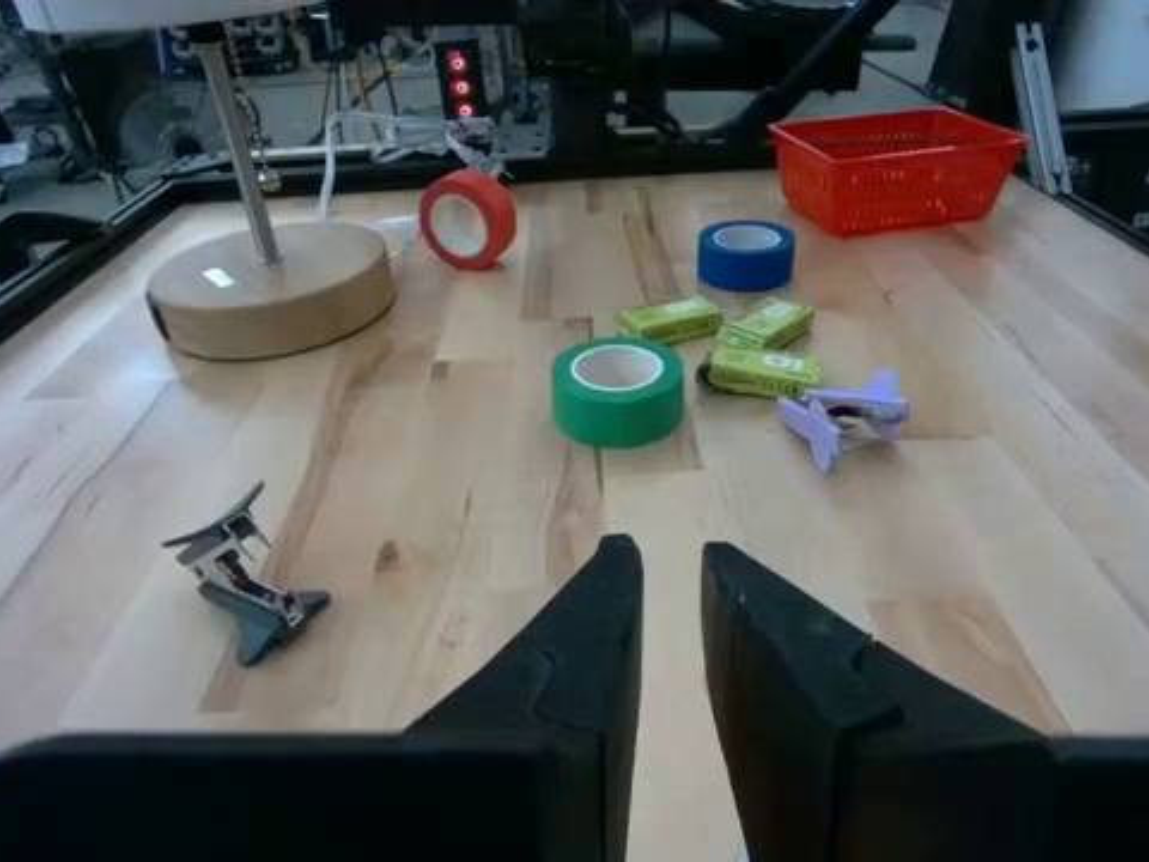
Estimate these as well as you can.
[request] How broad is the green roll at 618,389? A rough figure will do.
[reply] 7 cm
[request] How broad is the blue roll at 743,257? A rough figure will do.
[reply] 6 cm
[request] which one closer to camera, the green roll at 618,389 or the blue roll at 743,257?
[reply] The green roll
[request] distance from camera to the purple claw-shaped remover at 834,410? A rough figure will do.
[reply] 39 cm
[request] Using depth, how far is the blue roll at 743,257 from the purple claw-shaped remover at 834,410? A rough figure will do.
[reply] 17 cm
